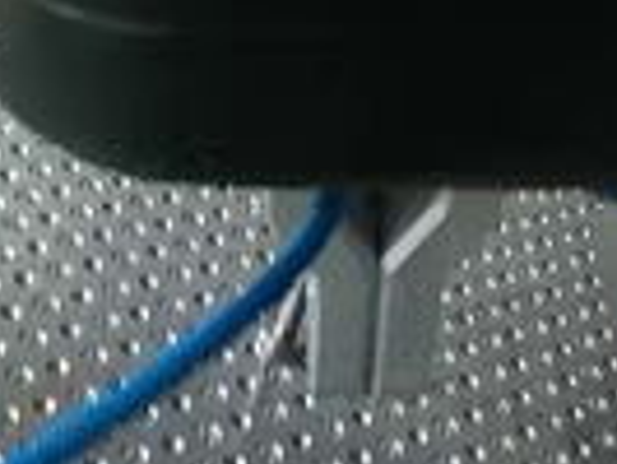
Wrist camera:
What depth would a depth sensor at the camera report for the surface at (x=484, y=354) (metres)? Roughly is fine. Digits only.

0.52

What depth would a depth sensor at the camera report for the surface at (x=220, y=368) (metres)? Roughly is fine. Digits only.

0.46

What depth would a depth sensor at the camera report for the surface at (x=480, y=406) (metres)? Roughly is fine. Digits only.

0.49

What depth would a depth sensor at the camera report for the surface at (x=113, y=452) (metres)? Roughly is fine. Digits only.

0.41

What depth would a depth sensor at the camera report for the surface at (x=178, y=248) (metres)? Roughly is fine. Digits only.

0.51

What depth would a depth sensor at the camera report for the surface at (x=503, y=424) (metres)? Roughly is fine. Digits only.

0.49

How far is the surface at (x=480, y=406) located from the surface at (x=494, y=424) (metres)? Roughly is fine. Digits only.

0.01

How far is the surface at (x=494, y=424) from where the picture was taken (metres)? Roughly is fine. Digits only.

0.49

